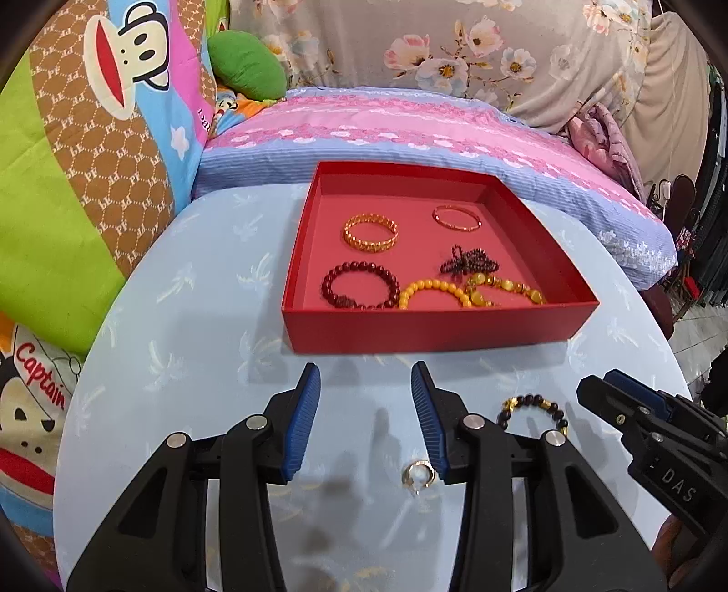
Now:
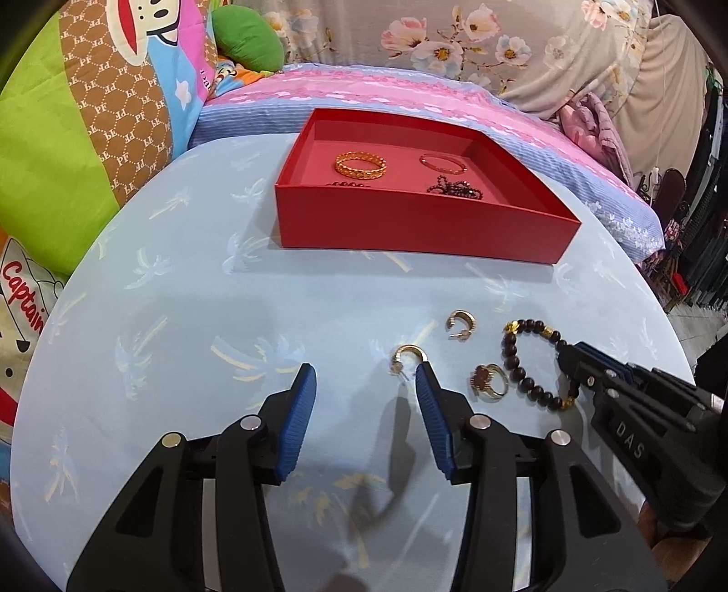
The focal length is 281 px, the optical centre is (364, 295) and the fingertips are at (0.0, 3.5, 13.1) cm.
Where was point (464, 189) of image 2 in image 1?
[480, 260]
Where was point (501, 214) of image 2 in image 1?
[518, 314]
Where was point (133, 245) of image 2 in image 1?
[143, 337]
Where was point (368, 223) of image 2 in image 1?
[381, 336]
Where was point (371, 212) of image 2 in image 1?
[383, 328]
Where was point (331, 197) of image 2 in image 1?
[340, 319]
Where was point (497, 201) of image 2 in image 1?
[514, 271]
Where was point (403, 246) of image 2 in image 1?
[416, 348]
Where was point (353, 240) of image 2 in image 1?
[365, 346]
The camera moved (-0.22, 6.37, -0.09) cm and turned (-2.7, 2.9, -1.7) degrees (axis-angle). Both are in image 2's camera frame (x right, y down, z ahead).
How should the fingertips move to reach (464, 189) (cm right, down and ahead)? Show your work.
Same point in image 1: (480, 260)
Lens distortion: too large to triangulate
Estimated depth: about 25.3 cm
Right of the camera: about 10.0 cm
Down from the camera: about -10.6 cm
From the fingertips = (right, down, depth) - fingertips = (10.0, -10.6, 25.3) - (0.0, 3.5, 13.1) = (10.0, -14.1, 12.2) cm
Between the fingers? no
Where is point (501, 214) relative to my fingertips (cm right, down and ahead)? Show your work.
Same point in image 1: (518, 314)
Lens distortion: too large to triangulate
Estimated depth: about 17.1 cm
Right of the camera: about 9.5 cm
Down from the camera: about -5.6 cm
From the fingertips = (right, down, depth) - fingertips = (9.5, -5.6, 17.1) - (0.0, 3.5, 13.1) = (9.5, -9.1, 4.0) cm
Between the fingers? no
